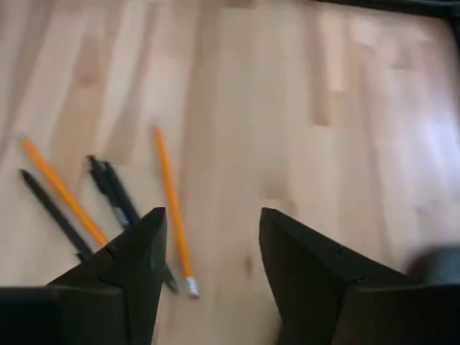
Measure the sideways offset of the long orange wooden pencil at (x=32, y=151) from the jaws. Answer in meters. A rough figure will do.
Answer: left: 0.17 meters
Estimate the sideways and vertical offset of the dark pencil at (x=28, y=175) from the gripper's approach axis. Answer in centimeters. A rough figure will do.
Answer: left: 17 centimeters / down: 6 centimeters
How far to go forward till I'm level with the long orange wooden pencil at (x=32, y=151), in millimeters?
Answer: around 210 millimeters
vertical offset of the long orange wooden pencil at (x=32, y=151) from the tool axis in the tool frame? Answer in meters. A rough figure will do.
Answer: down: 0.04 meters
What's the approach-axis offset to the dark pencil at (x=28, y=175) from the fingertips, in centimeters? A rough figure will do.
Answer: around 19 centimeters
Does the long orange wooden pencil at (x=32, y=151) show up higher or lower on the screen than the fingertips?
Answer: higher
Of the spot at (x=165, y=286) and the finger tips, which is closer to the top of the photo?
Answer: the finger tips
